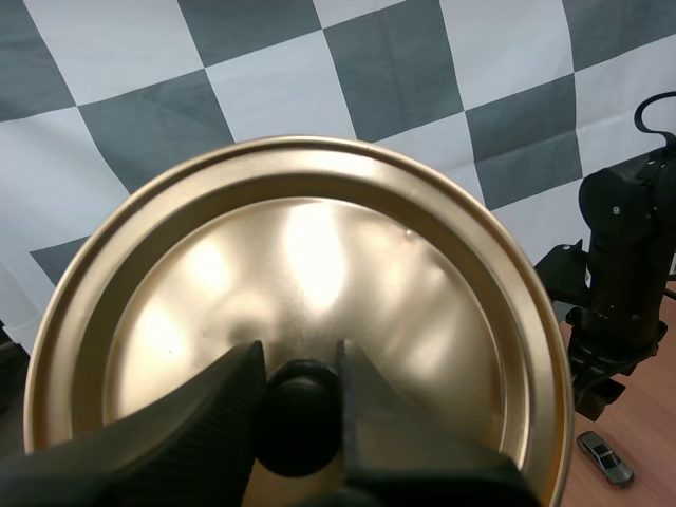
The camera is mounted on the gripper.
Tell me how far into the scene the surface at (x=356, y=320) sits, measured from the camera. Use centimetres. Approximately 14.5 centimetres.
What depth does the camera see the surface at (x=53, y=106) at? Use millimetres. It's about 484 millimetres away.
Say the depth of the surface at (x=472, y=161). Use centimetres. It's 60.1 centimetres away.
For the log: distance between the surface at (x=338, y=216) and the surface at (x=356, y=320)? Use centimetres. My estimate is 3.8 centimetres.
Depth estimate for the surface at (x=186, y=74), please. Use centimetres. I'd estimate 50.9 centimetres.
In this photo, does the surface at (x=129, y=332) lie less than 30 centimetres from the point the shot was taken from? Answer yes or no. Yes.
